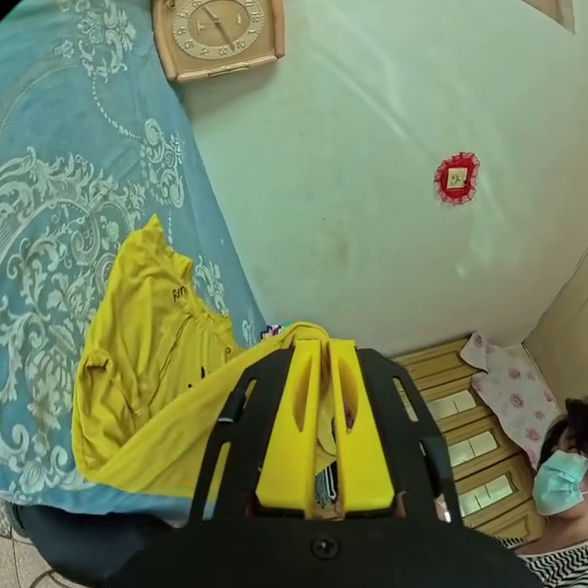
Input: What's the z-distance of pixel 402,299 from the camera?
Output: 2.39 metres
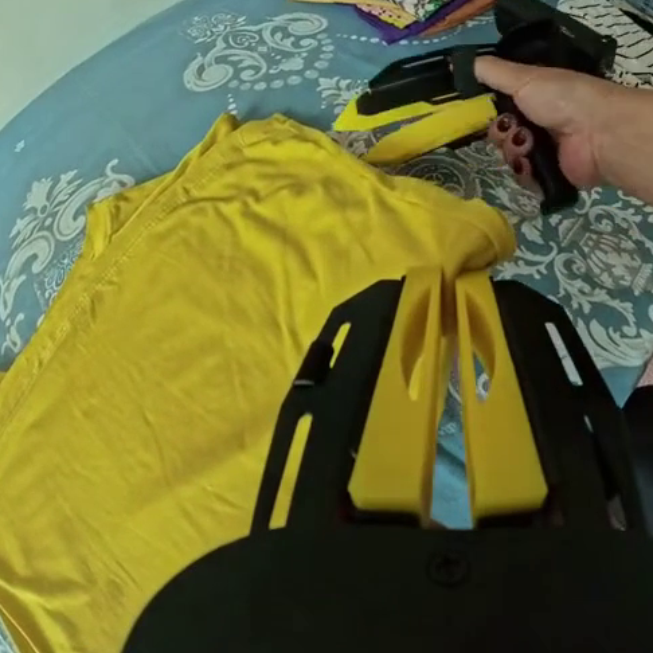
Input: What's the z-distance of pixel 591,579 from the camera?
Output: 0.04 metres
